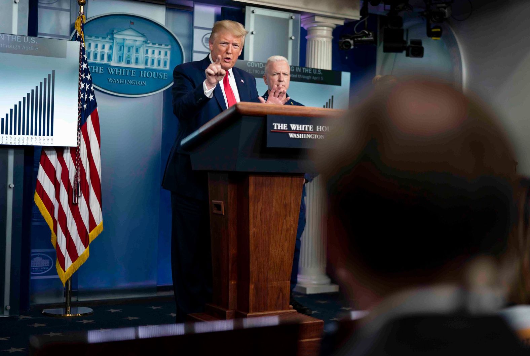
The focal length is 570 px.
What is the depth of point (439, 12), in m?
5.48
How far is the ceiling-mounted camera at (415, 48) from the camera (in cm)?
568.8
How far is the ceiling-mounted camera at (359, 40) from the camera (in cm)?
515.6
